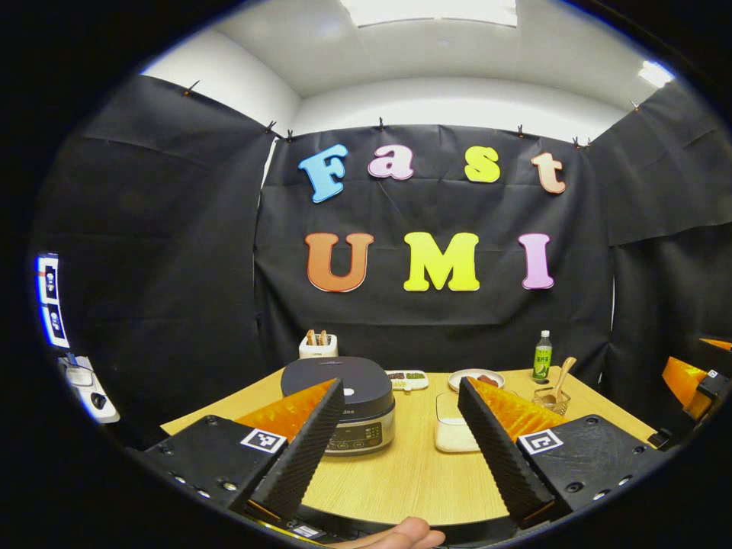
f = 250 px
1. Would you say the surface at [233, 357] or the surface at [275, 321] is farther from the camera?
The surface at [275, 321]
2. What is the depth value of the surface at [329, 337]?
About 0.919 m
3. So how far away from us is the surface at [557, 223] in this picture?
About 0.898 m
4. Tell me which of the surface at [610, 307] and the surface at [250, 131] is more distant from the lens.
The surface at [250, 131]
